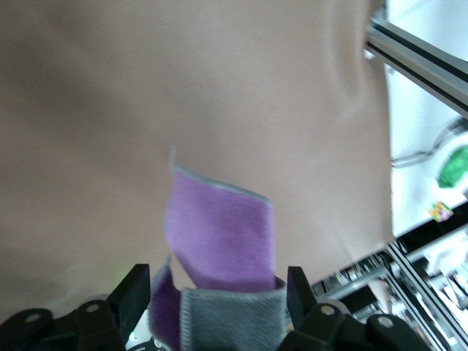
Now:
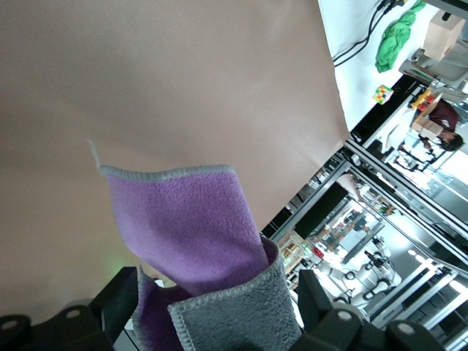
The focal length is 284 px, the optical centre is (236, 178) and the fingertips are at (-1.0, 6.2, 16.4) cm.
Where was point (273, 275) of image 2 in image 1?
[274, 298]
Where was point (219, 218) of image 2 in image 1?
[247, 234]
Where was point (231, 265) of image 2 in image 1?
[242, 276]
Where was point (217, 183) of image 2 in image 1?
[255, 208]
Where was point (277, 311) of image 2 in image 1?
[269, 332]
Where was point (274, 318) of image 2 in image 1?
[263, 335]
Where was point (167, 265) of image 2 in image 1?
[192, 258]
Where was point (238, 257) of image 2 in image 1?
[251, 272]
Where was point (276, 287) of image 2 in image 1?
[275, 310]
